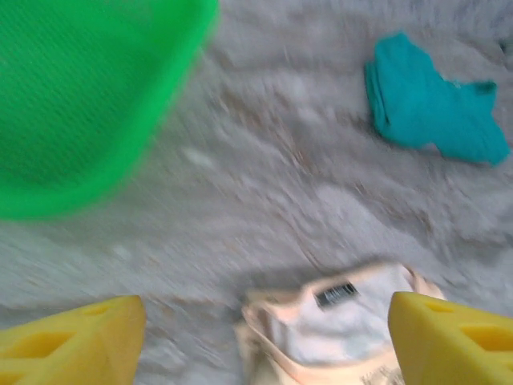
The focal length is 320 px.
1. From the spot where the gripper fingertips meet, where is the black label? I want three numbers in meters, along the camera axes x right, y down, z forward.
(0.062, 0.058, 0.188)
